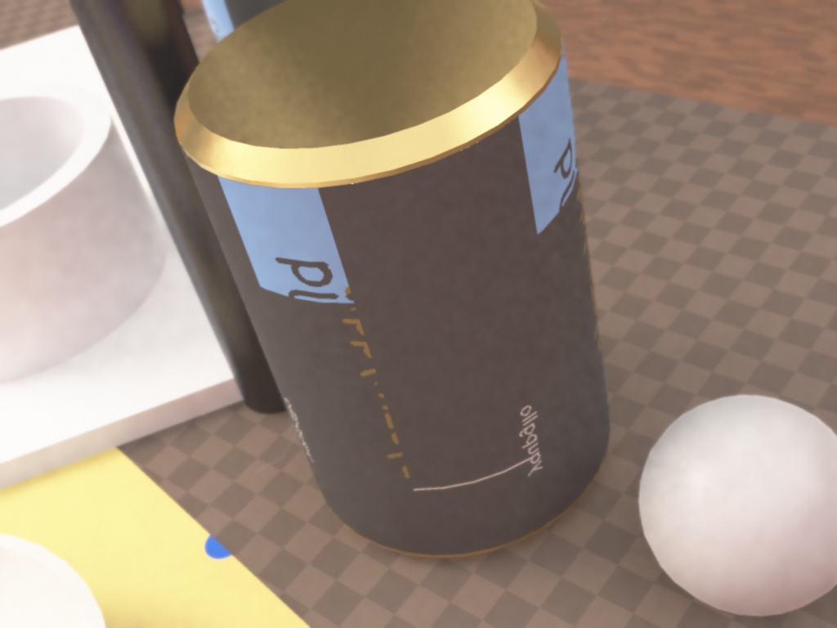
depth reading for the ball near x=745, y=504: 19 centimeters
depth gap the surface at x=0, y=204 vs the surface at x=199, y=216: 12 centimeters
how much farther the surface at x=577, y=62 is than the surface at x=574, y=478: 169 centimeters
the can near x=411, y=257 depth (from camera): 18 centimeters
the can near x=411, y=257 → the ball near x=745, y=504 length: 7 centimeters
